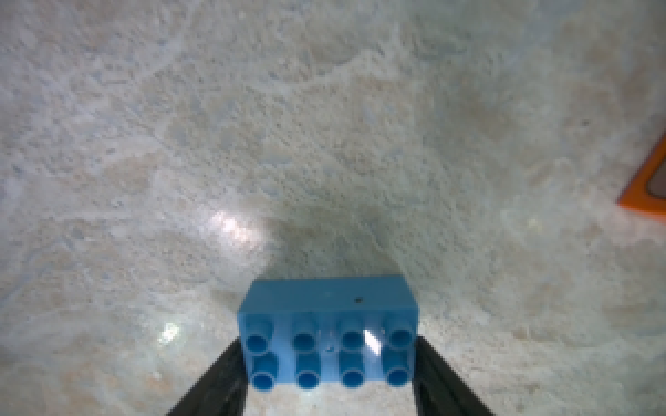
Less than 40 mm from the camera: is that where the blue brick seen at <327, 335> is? No.
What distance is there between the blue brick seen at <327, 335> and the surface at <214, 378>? 37 mm.
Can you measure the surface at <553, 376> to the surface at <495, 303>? 55 mm.
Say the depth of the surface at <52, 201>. 89 mm.
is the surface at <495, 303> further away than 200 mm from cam No.
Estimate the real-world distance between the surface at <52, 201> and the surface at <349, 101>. 118 mm.
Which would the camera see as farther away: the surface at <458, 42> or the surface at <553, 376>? The surface at <553, 376>.
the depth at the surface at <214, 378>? 71 mm.
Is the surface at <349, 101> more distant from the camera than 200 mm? No.
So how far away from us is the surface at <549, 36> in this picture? 75 mm.
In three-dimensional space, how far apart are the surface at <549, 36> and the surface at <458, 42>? 29 mm.
